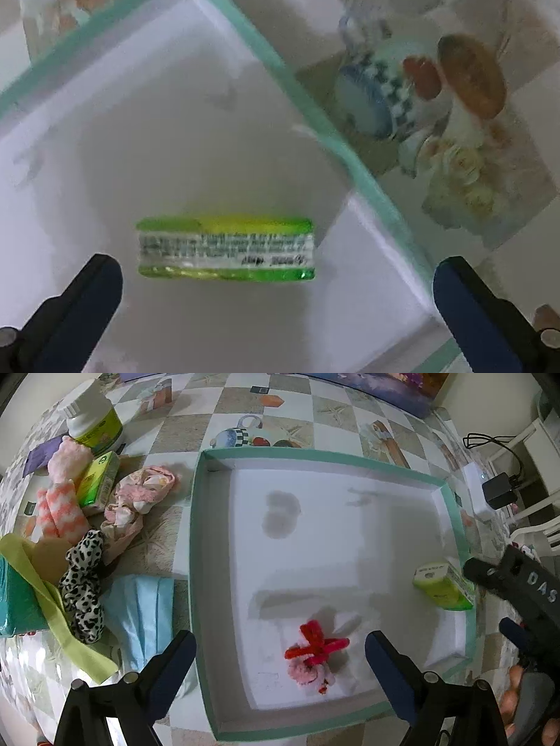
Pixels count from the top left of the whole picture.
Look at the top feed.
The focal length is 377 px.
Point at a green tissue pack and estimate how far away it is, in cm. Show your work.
Position in the image: (225, 249)
Edge pixels: (225, 214), (225, 280)
Size in pixels = 280 - 214 = 66 px
Real size ≈ 2.3 cm
Depth = focal length · real size / size in pixels = 377 · 2.3 / 66 = 13.1 cm
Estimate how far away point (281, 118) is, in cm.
18.4
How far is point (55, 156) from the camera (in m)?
0.184
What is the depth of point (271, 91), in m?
0.188
